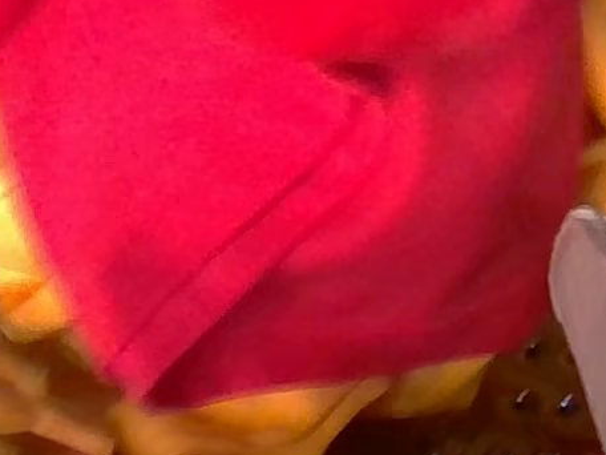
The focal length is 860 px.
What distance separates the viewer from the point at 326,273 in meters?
0.15

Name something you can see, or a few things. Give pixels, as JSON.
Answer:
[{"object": "red cloth", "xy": [282, 230]}]

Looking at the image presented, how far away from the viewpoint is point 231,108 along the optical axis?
0.14 m

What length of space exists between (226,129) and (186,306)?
3.0 cm

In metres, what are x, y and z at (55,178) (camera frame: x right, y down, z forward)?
(-0.043, -0.008, 0.146)

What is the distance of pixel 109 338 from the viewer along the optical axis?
0.14 m

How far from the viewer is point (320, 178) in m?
0.14

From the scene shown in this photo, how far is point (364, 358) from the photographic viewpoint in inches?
6.13

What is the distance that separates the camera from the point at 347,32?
12.2cm

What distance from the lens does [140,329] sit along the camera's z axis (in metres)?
0.14

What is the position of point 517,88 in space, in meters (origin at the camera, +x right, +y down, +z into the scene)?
(0.034, -0.022, 0.142)

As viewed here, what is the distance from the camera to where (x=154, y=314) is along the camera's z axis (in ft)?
0.47
